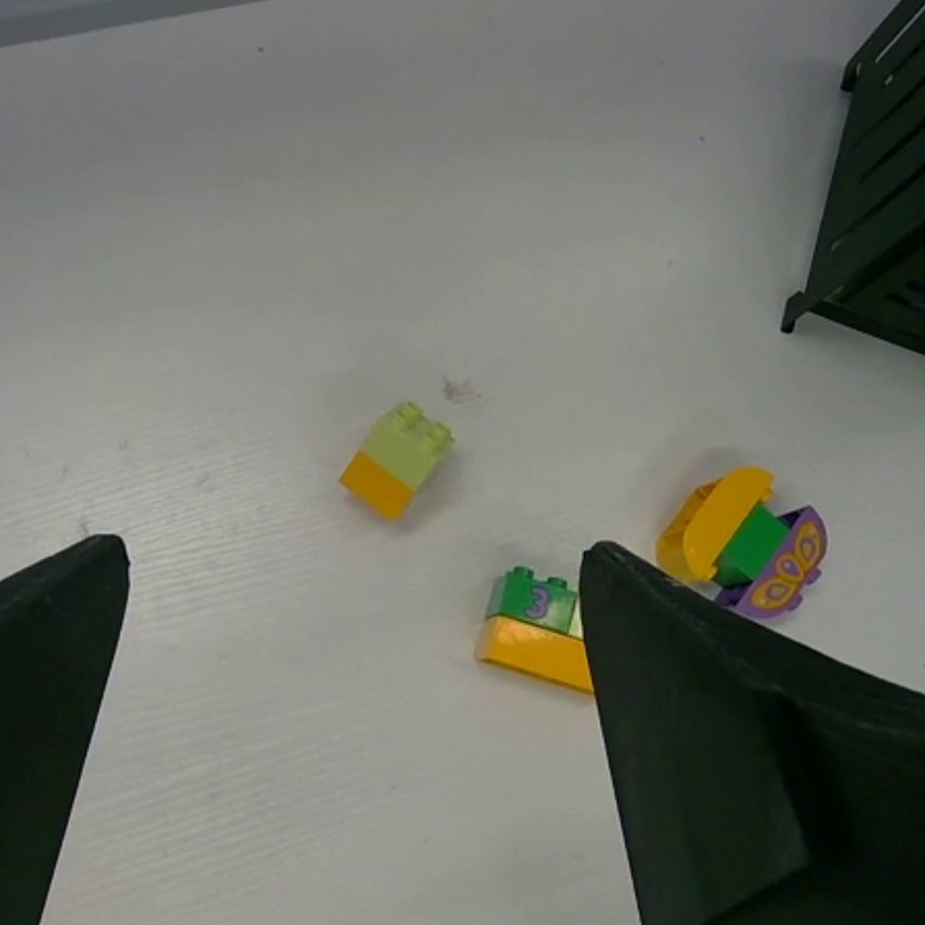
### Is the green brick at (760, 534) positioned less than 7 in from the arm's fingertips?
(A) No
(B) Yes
A

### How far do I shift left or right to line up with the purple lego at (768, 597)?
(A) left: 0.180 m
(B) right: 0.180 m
B

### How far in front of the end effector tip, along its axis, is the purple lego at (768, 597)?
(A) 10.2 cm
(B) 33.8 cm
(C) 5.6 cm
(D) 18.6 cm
A

